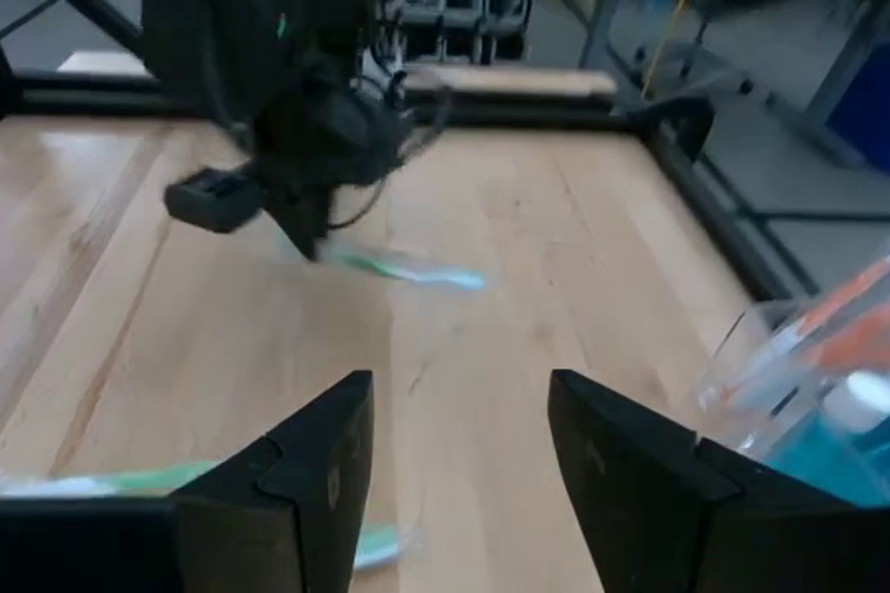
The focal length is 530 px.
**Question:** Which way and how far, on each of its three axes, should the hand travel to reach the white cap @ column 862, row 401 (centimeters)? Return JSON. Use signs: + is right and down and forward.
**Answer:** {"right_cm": 20.5, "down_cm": 7.7, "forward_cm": 12.2}

